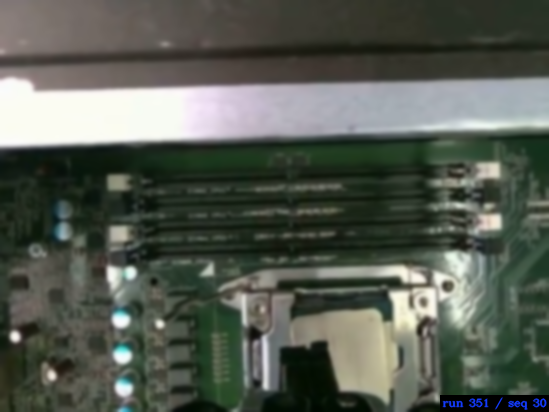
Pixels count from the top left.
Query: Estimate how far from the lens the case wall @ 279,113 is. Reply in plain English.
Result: Around 5.8 centimetres.
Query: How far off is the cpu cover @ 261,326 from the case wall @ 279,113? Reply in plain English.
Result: Best guess: 16.2 centimetres.
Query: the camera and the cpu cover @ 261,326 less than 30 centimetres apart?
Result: yes
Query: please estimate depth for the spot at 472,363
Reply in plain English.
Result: I'd say 21.3 centimetres.
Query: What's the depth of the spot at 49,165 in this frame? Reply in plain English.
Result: Around 20.6 centimetres.
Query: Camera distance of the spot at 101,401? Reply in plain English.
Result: Its depth is about 21.3 centimetres.
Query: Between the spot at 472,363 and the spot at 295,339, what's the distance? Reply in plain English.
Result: Somewhere around 7.9 centimetres.
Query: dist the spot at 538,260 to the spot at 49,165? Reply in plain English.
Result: Estimated: 21.5 centimetres.
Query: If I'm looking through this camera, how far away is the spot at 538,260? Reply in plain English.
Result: About 21.0 centimetres.
